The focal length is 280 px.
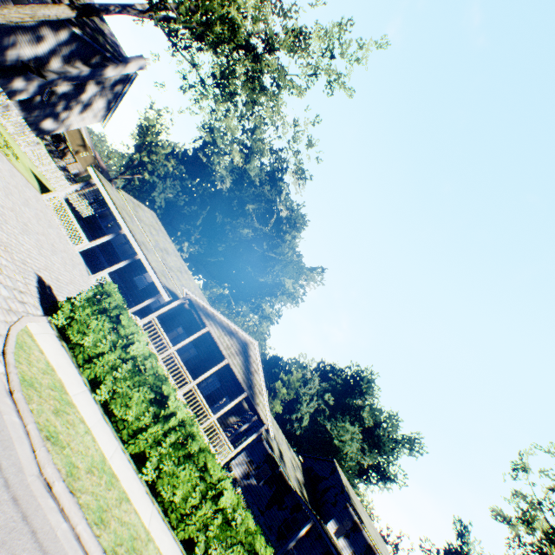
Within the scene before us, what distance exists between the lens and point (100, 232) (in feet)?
69.6

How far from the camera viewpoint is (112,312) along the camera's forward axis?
26.5 feet

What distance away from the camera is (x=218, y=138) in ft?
155

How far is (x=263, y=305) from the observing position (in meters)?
53.2

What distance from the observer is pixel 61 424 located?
528 cm

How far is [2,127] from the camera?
703 inches

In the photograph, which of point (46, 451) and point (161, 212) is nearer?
point (46, 451)

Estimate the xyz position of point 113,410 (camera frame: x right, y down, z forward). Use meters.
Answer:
(-4.58, 3.71, 7.74)

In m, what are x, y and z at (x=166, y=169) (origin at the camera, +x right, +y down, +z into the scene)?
(-18.03, -17.47, 44.91)

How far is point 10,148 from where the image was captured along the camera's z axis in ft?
52.9

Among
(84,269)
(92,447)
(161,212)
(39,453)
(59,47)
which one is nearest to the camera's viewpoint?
(39,453)

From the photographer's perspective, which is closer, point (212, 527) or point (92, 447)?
point (92, 447)

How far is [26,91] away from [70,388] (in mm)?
28214

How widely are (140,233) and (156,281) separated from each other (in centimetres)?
549

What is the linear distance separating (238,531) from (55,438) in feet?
19.8

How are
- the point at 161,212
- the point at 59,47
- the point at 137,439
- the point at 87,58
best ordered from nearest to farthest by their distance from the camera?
the point at 137,439 → the point at 59,47 → the point at 87,58 → the point at 161,212

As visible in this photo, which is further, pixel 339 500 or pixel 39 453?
pixel 339 500

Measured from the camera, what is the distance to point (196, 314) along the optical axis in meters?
20.6

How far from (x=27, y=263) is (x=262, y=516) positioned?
26608 millimetres

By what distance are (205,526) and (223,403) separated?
2161 centimetres

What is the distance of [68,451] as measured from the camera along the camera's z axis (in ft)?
16.5

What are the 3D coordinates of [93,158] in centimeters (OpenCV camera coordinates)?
(-4466, -2890, 6725)

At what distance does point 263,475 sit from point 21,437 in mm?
25325
